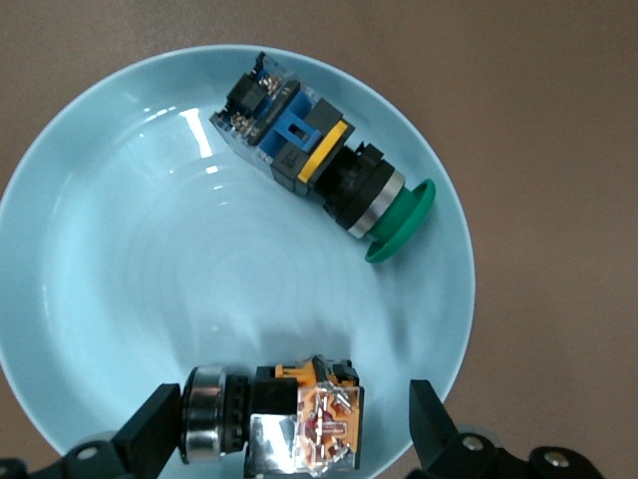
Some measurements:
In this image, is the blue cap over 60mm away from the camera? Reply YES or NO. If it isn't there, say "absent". absent
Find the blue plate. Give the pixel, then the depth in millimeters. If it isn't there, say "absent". [89, 328], 162mm
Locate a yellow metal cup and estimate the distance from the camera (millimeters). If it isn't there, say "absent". absent
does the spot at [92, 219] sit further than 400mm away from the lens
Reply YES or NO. NO
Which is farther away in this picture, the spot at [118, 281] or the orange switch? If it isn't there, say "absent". The spot at [118, 281]
